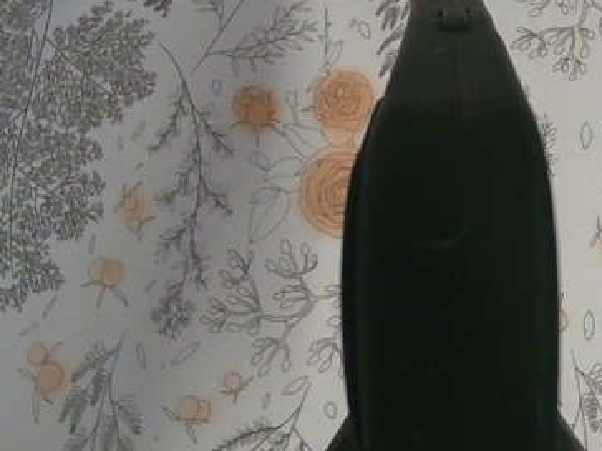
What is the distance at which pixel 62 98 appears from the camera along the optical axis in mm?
346

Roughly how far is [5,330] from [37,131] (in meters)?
0.087

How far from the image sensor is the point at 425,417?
0.214 ft

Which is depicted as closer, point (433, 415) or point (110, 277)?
point (433, 415)

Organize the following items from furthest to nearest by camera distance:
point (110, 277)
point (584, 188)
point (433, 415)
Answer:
point (110, 277), point (584, 188), point (433, 415)

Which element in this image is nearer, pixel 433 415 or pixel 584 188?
pixel 433 415

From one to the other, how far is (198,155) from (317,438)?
0.851 ft

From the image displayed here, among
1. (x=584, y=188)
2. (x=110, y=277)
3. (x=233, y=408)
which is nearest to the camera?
(x=584, y=188)

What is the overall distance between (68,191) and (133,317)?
6.4 cm

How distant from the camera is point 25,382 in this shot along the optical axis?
328 mm

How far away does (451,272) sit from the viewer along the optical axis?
0.064m

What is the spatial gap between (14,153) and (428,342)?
316mm

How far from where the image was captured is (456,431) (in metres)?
0.064

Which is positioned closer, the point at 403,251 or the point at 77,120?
the point at 403,251

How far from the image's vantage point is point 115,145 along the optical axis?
0.336 metres

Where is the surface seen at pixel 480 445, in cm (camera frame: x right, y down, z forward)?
(1.6, 1.9, 6.4)

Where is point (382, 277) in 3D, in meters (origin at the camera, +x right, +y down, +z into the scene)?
(0.008, 0.005, 0.066)

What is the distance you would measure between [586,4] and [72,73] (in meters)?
0.235

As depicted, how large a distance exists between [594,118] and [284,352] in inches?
6.37

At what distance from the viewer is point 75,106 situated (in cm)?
34.4

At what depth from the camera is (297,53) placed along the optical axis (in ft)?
1.060

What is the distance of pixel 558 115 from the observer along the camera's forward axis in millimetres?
291

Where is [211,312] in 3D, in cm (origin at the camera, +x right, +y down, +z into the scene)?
(-3.5, 3.5, 31.4)
